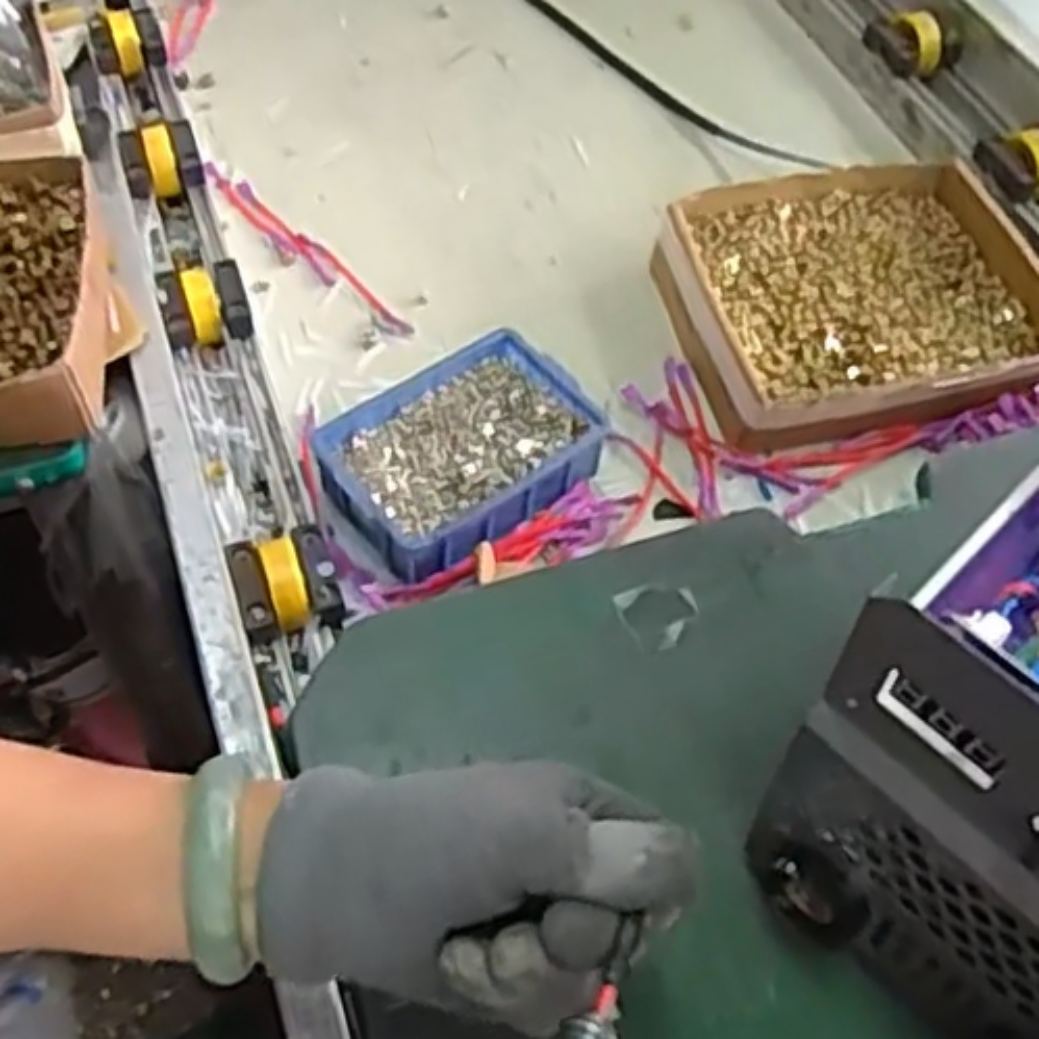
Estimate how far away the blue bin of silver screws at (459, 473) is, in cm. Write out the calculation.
Edges: (337, 523), (579, 386)
Actual span: about 15.9 cm
Apparent span = sqrt((579 - 337)^2 + (523 - 386)^2) = 278 px
Focal length: about 1210 px
Depth = focal length * actual span / apparent span = 1210 * 15.9 / 278 = 69.2 cm
